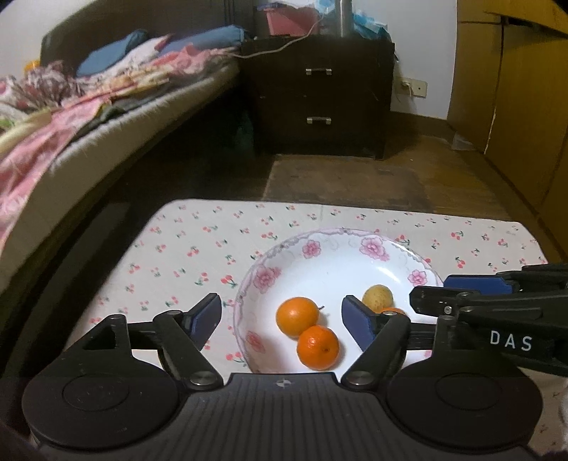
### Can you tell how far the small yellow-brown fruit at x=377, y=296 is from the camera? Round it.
0.21 m.

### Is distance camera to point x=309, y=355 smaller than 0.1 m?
No.

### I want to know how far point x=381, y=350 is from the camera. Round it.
0.07 m.

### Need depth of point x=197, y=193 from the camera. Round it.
0.59 m.

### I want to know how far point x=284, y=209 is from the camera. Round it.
0.35 m.

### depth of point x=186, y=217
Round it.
0.36 m.

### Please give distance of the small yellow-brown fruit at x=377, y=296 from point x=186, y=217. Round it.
0.27 m.

